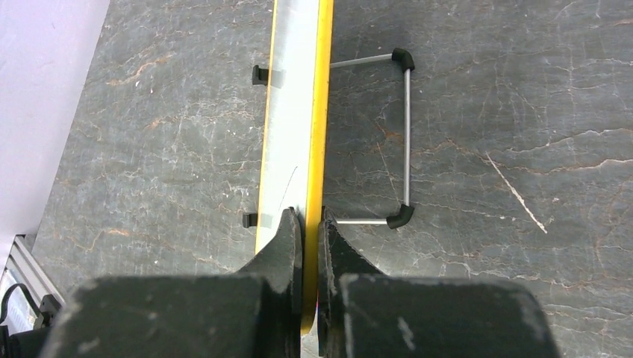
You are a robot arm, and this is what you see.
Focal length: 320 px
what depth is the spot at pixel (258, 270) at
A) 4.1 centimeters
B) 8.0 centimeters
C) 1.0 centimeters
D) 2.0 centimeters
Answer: B)
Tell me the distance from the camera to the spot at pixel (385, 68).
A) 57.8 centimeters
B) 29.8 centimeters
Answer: B)
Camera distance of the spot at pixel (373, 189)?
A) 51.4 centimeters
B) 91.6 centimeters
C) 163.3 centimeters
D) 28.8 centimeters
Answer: D)
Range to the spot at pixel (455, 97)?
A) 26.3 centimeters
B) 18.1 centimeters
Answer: A)
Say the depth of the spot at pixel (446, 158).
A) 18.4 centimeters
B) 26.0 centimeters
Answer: B)
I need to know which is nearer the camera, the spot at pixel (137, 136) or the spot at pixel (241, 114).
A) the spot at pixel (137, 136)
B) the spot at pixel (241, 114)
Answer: B)
